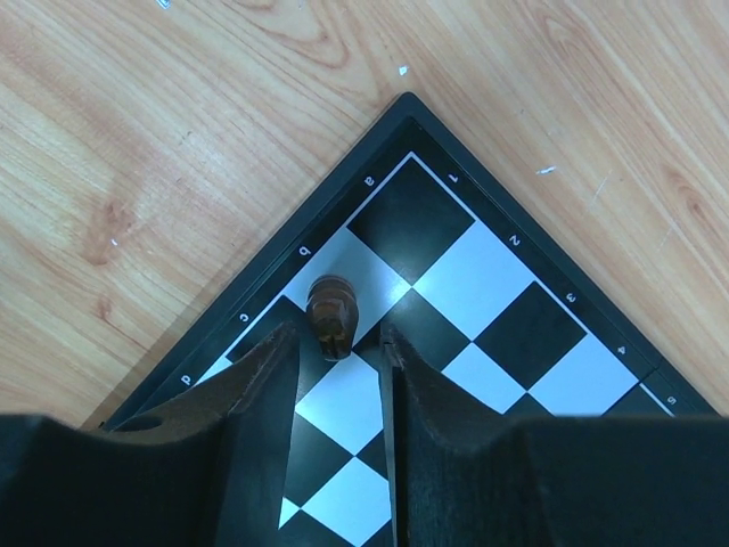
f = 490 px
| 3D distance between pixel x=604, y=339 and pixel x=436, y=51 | 5 inches |
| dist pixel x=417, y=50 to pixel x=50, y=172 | 5 inches |
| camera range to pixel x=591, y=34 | 7 inches |
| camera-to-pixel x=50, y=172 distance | 7 inches |
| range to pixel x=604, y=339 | 7 inches |
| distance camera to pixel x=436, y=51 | 7 inches |
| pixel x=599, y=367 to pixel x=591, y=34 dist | 5 inches |
